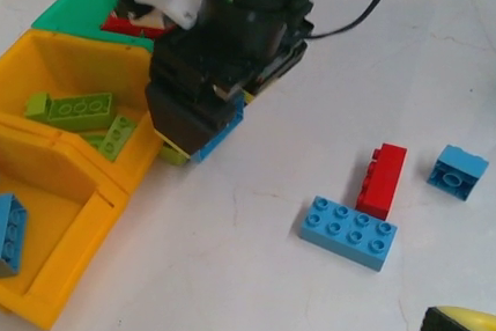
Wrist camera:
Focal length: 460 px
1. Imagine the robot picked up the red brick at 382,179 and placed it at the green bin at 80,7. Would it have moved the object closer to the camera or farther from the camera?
farther
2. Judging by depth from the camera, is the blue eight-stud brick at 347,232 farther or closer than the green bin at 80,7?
closer
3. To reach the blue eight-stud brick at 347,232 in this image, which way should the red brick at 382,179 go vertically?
down
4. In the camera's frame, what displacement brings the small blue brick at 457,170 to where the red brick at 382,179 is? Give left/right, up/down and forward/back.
left 2.4 inches, down 0.3 inches, back 0.1 inches
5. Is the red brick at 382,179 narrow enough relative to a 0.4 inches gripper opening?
no
